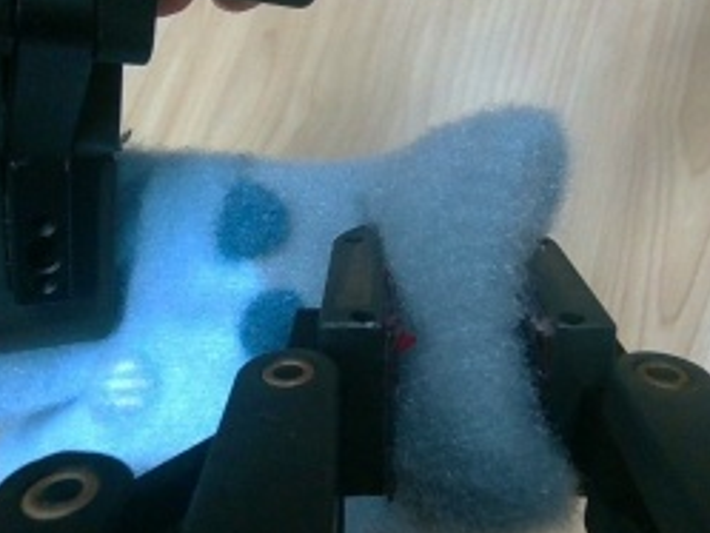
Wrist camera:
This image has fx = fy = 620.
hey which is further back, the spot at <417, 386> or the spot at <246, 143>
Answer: spot at <246, 143>
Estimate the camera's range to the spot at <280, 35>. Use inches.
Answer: 13.3
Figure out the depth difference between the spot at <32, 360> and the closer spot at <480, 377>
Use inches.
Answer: 1.7
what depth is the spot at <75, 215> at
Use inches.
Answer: 4.0
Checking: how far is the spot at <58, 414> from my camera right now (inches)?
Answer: 4.8
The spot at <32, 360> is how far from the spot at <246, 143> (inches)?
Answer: 8.7
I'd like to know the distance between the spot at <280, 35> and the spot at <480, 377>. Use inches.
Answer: 12.0
